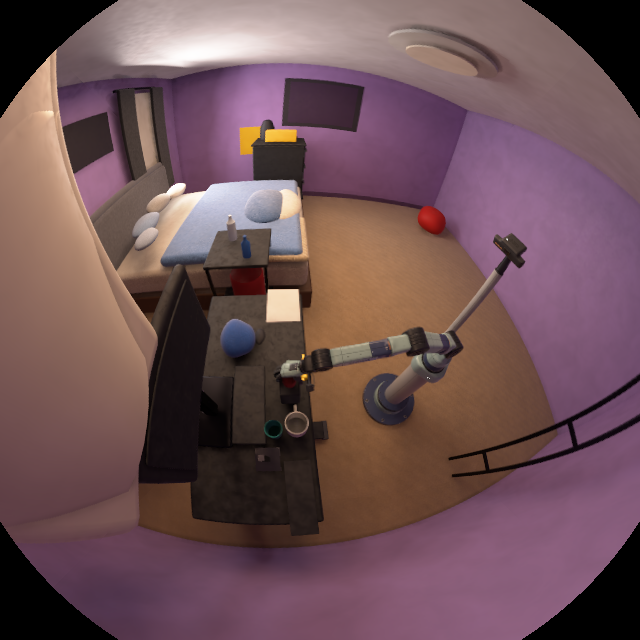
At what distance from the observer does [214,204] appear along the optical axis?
90.47 inches

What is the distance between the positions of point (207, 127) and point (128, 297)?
437.9cm

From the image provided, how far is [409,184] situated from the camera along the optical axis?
4.05m

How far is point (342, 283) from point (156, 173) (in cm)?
314.0

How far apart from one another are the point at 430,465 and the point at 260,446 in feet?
4.96

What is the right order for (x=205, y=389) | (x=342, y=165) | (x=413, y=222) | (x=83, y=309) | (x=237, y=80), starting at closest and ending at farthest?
(x=83, y=309) < (x=205, y=389) < (x=237, y=80) < (x=342, y=165) < (x=413, y=222)

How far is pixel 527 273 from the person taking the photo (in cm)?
233.5

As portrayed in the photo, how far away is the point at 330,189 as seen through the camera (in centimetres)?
410.8

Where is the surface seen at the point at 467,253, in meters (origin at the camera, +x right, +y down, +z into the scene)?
(2.857, -1.288, 3.645)

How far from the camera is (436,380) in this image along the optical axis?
1186 mm

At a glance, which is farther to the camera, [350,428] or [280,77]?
[280,77]

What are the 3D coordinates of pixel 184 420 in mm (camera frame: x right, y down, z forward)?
(-425, 315, 578)

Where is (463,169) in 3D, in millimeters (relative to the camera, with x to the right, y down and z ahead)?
(2885, -3026, 3232)

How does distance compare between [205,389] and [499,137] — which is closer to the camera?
[205,389]

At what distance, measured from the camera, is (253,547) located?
1010mm

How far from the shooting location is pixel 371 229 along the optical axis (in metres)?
3.55

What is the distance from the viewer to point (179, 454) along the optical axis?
1.624 ft

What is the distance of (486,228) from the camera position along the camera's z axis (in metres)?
3.05

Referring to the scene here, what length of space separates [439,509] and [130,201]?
448.2 centimetres

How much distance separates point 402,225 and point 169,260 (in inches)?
150.12

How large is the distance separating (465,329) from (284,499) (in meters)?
2.69

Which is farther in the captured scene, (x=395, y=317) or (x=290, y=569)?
(x=395, y=317)

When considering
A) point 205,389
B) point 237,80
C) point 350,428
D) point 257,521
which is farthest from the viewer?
point 237,80
